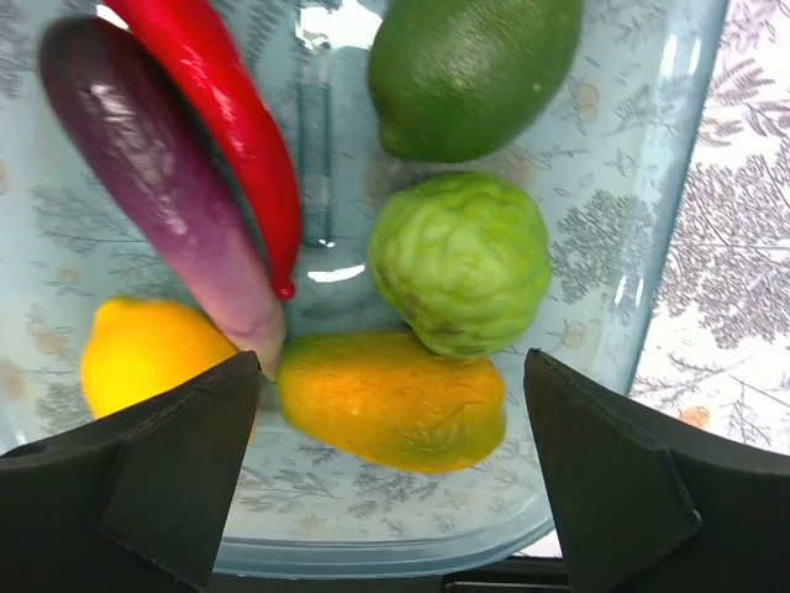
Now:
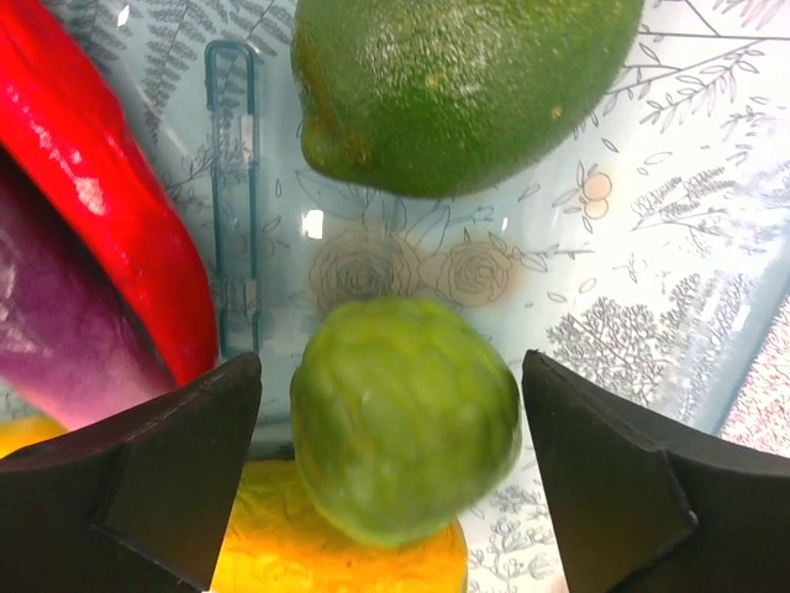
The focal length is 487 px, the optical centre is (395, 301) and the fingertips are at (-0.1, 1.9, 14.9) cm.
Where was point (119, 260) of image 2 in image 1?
[238, 150]
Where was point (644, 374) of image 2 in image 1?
[645, 261]
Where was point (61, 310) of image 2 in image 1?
[197, 190]
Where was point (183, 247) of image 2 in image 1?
[280, 148]
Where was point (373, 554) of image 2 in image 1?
[433, 368]
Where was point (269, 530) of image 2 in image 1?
[349, 360]
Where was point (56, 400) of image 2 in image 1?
[189, 261]
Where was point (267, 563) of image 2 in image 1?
[348, 381]
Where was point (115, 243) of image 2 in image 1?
[236, 139]
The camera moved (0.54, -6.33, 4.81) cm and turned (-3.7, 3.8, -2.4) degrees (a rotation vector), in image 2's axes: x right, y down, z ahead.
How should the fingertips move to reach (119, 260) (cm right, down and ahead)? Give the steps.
Same point in image 1: (238, 150)
Lens distortion: small
Without the rotation = (238, 150) rotated by (3.7, -3.8, 2.4) degrees = (205, 103)
Disparity in y = 103 - 260 = -157 px
Pixels from centre = 103 - 301 = -198 px
Depth = (focal length * move down - pixels from centre * move ahead) / disparity = (487 * (-6.33) - (-198) * 4.81) / (-157) = (-3082.71 - (-952.38)) / (-157) = -2130.33 / (-157) = 13.6 cm
Right of the camera = (x - centre x) * depth / focal length = (119 - 395) * 13.6 / 487 = -7.7 cm
Down from the camera = (y - centre y) * depth / focal length = (260 - 301) * 13.6 / 487 = -1.1 cm
From the fingertips = (right, down, depth) - fingertips = (-7.7, -1.1, 13.6) - (-0.1, 1.9, 14.9) = (-7.6, -3.0, -1.3) cm
Is that point where the fingertips would close? no
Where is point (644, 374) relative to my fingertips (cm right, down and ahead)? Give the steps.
Same point in image 1: (645, 261)
Lens distortion: small
Without the rotation = (645, 261) rotated by (3.7, -3.8, 2.4) degrees = (609, 240)
Disparity in y = 240 - 374 = -134 px
Pixels from centre = 240 - 301 = -61 px
Depth = (focal length * move down - pixels from centre * move ahead) / disparity = (487 * (-6.33) - (-61) * 4.81) / (-134) = (-3082.71 - (-293.41)) / (-134) = -2789.3 / (-134) = 20.8 cm
Right of the camera: about 10.8 cm
Down from the camera: about 3.1 cm
From the fingertips = (right, down, depth) - fingertips = (10.8, 3.1, 20.8) - (-0.1, 1.9, 14.9) = (10.9, 1.2, 5.9) cm
Is that point where the fingertips would close? no
